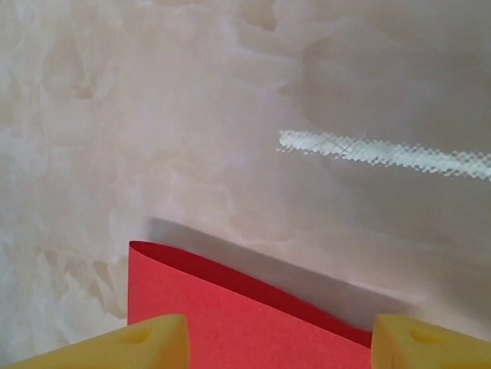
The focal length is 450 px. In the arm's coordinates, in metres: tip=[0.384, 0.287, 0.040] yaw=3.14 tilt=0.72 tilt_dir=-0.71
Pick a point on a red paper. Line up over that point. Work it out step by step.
Red paper: pixel (280, 367)
Going straight down, the gripper lands at: (343, 299)
Gap right in the picture: about -0.019 m
Gap up in the picture: about -0.022 m
Picture right, in the arm's axes = (cos(yaw), sin(yaw)) = (cos(3.14), sin(3.14)) = (-1.000, 0.002)
Picture up, in the arm's axes = (-sin(yaw), cos(yaw)) = (-0.002, -1.000)
Move = gap right * picture right + gap up * picture up = -0.019 * (-1.000, 0.002) + (-0.022) * (-0.002, -1.000) = (0.019, 0.022) m
New position = tip + move = (0.384, 0.287) + (0.019, 0.022) = (0.403, 0.309) m
Distance to move = sqrt(0.019^2 + 0.022^2) = 0.029 m
Already lined up (within 0.02 m)? 0.029 >= 0.02, so no
